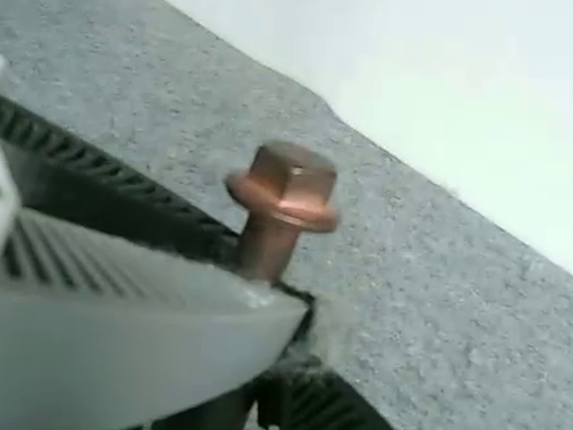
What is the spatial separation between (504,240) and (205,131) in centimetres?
24.1

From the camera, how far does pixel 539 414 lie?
322mm

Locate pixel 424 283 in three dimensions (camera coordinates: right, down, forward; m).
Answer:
(0.087, 0.044, 0.385)

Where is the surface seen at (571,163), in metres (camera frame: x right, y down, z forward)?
(0.195, -0.035, 0.427)

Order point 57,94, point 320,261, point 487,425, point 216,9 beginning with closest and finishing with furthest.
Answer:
point 487,425
point 320,261
point 57,94
point 216,9

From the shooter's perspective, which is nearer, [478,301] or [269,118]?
[478,301]

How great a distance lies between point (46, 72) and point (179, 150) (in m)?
0.121

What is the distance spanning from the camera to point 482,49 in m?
0.443

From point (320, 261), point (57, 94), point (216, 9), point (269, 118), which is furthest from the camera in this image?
point (216, 9)

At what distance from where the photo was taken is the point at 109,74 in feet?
1.534

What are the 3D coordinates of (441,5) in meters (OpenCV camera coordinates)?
(0.113, -0.154, 0.452)

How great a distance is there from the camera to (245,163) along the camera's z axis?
429 mm

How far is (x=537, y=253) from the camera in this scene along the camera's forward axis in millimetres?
455

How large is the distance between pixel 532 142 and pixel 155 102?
278mm

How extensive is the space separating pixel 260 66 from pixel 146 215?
0.470m

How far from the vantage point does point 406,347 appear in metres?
0.327

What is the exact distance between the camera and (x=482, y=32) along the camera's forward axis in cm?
44.0

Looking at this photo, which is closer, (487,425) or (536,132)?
(487,425)

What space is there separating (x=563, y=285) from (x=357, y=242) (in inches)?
6.43

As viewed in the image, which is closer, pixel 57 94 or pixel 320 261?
pixel 320 261

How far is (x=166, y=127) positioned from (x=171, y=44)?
16.6 cm

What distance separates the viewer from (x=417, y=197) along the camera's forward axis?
48.2 centimetres

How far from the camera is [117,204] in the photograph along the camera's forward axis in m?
0.112
